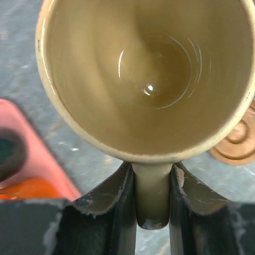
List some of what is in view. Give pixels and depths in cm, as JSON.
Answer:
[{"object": "beige mug", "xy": [150, 75], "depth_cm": 14.2}]

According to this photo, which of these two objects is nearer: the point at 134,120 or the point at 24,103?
the point at 134,120

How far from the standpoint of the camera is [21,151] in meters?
0.376

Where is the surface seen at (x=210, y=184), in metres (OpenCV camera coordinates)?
(0.137, 0.095, 0.363)

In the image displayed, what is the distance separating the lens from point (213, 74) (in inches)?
4.40

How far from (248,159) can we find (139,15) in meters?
0.310

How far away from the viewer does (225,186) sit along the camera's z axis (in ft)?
1.183

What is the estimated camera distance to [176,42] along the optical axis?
0.431 ft

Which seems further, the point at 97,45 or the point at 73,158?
the point at 73,158

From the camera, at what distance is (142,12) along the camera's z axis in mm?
121

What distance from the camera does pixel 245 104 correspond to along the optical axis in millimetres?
81

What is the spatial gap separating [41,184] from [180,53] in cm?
31.7

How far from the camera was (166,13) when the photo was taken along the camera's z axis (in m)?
0.118

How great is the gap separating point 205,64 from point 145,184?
2.83 inches

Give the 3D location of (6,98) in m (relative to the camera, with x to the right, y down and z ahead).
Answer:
(-0.192, -0.046, 0.393)

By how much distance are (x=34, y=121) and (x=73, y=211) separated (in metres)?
0.382

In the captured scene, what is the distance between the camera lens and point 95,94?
117mm

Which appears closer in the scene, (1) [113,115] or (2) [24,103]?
(1) [113,115]
